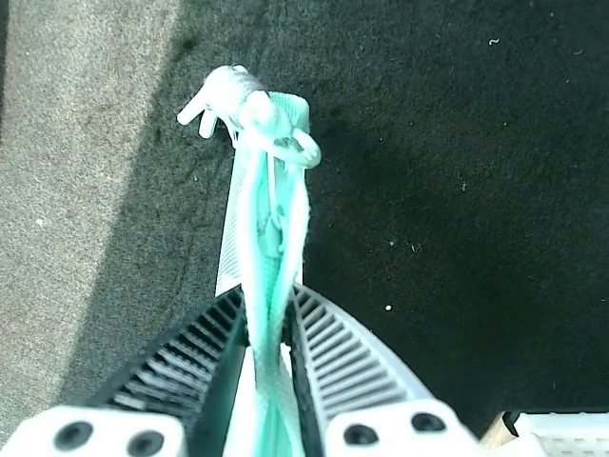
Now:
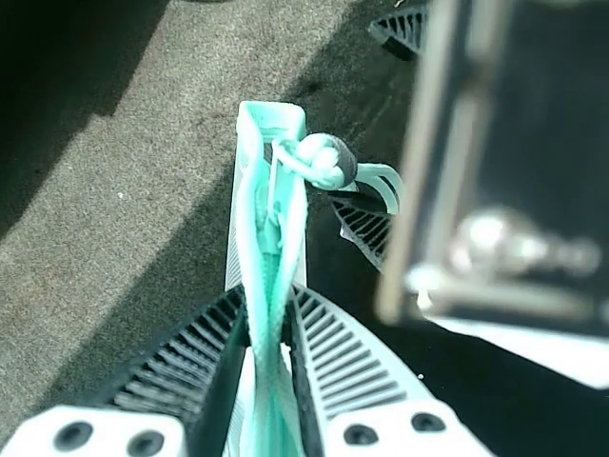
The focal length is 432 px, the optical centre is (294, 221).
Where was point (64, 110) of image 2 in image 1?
out of view
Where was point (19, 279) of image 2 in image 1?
out of view
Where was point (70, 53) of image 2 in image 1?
out of view
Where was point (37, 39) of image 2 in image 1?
out of view
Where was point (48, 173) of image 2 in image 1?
out of view
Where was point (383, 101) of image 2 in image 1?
[267, 36]
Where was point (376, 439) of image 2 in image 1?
on the gripper
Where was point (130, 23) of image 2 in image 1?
out of view
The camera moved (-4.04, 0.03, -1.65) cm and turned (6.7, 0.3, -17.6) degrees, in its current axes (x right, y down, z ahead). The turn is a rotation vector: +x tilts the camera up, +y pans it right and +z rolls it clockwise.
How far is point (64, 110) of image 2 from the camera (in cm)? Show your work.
Match in image 1: out of view, so can't triangulate
Estimated depth: about 28.4 cm
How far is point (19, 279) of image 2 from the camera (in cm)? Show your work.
Match in image 1: out of view, so can't triangulate
Estimated depth: about 29.4 cm
